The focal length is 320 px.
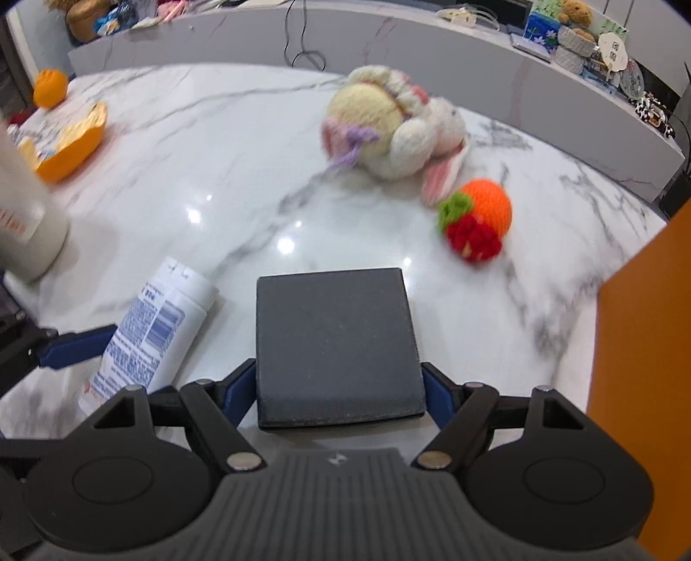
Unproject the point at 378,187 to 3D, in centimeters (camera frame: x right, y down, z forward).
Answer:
(2.8, -7.6, 22.8)

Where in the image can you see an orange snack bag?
(69, 138)

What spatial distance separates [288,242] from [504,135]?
0.819 feet

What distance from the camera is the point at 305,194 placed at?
0.223m

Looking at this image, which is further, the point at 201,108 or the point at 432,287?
the point at 201,108

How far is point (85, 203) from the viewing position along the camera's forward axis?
0.227 meters

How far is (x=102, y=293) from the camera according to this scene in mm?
185

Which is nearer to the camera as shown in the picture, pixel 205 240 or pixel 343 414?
pixel 343 414

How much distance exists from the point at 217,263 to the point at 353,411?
135mm

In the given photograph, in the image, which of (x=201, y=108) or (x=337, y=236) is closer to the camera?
(x=337, y=236)

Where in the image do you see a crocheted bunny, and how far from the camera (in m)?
[388,125], 0.180 m

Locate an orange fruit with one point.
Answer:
(49, 88)

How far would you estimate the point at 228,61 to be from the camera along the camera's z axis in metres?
1.098

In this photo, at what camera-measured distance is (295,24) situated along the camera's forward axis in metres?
0.890

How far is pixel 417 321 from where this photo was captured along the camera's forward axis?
18.0cm

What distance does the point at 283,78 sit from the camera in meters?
0.315

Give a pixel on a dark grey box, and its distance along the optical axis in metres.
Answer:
(337,345), 0.120 metres

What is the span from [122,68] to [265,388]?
210.8 cm

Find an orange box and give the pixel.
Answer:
[643,345]

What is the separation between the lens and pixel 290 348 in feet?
0.394

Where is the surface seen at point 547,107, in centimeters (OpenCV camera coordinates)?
(72.2, -64.3, 82.1)

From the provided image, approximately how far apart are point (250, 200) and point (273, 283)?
0.367 feet
